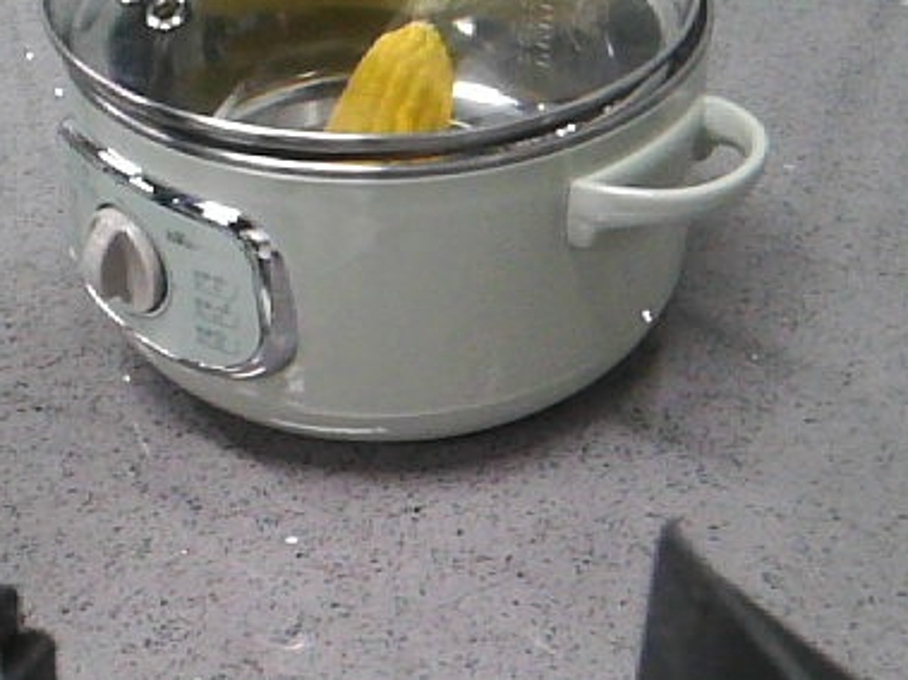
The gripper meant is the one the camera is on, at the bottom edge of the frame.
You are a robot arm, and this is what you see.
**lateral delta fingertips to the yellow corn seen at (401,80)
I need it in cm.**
right 2.8 centimetres

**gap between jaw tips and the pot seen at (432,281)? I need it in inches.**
10.4 inches

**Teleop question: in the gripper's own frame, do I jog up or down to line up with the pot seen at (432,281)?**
down

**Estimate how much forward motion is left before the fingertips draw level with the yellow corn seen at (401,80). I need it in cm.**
38.1 centimetres

